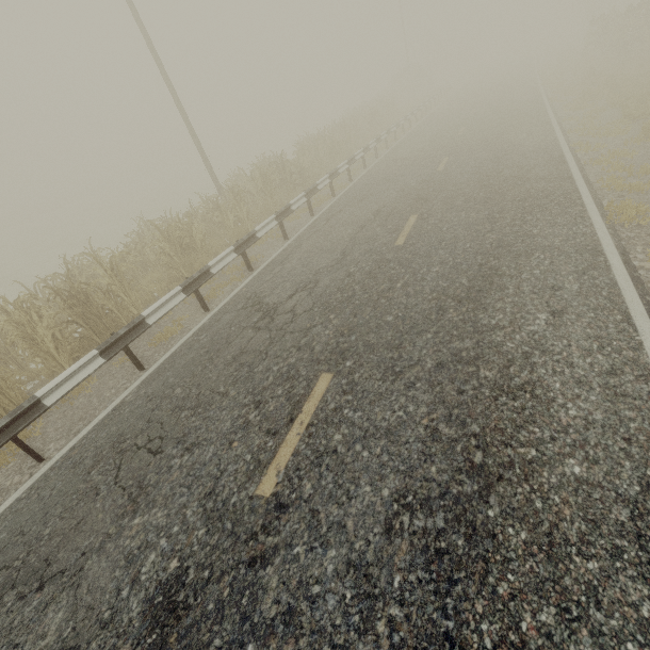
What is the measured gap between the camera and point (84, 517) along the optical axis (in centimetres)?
388

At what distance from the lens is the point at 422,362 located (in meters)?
4.36

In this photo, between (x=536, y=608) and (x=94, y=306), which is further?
(x=94, y=306)

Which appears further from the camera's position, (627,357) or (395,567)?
(627,357)

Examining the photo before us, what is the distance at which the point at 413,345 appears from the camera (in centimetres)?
468

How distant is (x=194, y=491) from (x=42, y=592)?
5.10 ft

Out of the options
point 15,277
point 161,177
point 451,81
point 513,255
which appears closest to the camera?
point 513,255

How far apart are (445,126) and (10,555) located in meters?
22.5

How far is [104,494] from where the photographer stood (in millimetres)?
4064

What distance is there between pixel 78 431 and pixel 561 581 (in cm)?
656

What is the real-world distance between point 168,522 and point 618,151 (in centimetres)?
1284

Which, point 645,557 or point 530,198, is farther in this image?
point 530,198

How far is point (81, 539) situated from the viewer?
3.64 m

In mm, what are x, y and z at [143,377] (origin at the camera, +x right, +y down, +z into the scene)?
(-3256, 947, 6162)

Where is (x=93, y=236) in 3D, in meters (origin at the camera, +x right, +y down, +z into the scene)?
(-18.00, -6.92, 26.93)

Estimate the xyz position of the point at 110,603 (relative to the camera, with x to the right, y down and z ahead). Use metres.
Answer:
(-1.88, 2.45, 2.99)

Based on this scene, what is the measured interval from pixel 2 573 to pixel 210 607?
263 cm

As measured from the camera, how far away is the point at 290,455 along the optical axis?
373cm

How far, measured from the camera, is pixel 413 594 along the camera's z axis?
8.07 ft

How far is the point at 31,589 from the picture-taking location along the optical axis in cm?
333

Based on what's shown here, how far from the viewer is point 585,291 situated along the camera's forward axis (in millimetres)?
4756

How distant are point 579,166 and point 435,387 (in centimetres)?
876

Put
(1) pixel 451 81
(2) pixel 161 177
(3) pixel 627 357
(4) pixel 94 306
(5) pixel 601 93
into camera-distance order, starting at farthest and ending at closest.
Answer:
1. (2) pixel 161 177
2. (1) pixel 451 81
3. (5) pixel 601 93
4. (4) pixel 94 306
5. (3) pixel 627 357
